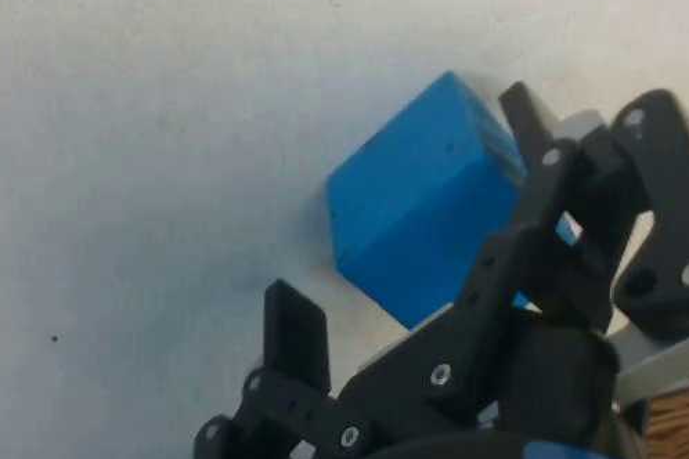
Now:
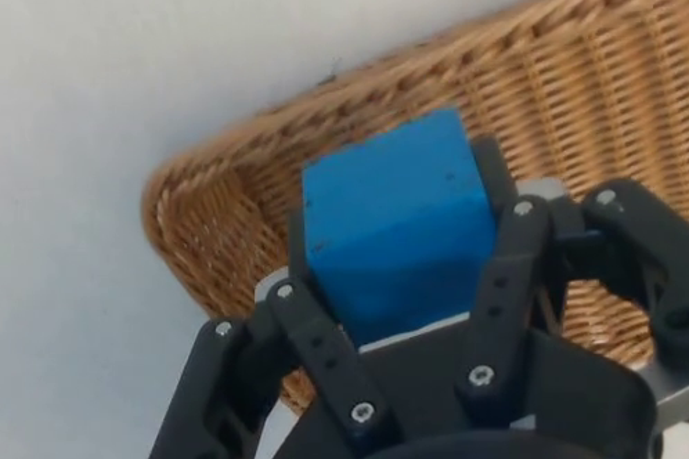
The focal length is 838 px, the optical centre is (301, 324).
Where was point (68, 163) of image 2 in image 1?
out of view
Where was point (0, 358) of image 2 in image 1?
out of view
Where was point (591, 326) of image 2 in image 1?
out of view
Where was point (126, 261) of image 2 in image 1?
out of view
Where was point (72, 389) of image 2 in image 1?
out of view
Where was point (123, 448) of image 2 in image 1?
out of view
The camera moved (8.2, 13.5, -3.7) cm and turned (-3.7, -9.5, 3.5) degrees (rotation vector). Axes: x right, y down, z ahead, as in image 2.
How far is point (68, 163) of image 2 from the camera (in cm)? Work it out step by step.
In image 1: out of view, so can't triangulate
Depth by eye ≈ 41.7 cm
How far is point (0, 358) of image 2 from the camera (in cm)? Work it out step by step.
In image 1: out of view, so can't triangulate
Depth by eye ≈ 51.7 cm
